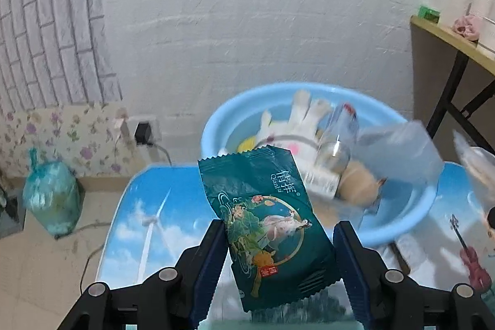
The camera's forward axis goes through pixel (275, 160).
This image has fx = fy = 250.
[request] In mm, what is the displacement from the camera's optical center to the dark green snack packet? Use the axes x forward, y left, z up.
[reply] (110, -1, -41)
